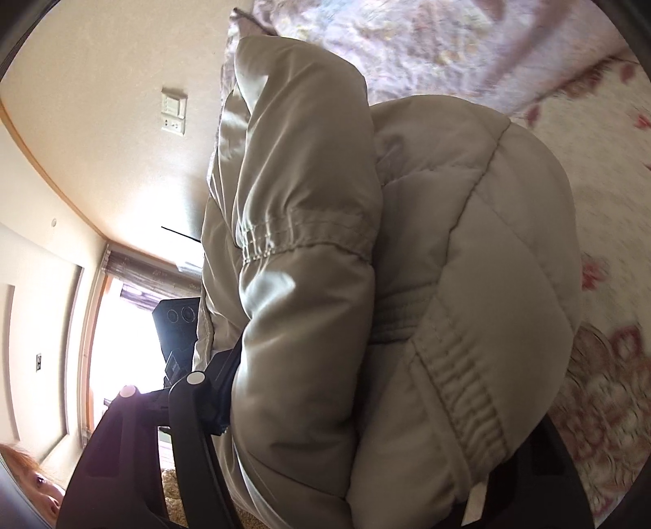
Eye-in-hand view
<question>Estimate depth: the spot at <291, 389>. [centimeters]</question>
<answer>The depth is 6.4 cm.</answer>
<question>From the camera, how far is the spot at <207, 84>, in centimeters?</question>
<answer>About 41.4 cm from the camera.</answer>
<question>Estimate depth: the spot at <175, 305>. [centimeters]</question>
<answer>Depth: 33.0 cm.</answer>
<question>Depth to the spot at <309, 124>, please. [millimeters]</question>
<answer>69 mm, roughly.</answer>
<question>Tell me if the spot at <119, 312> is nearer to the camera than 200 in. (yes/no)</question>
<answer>Yes.</answer>
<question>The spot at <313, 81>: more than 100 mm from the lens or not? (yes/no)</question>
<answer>No.</answer>
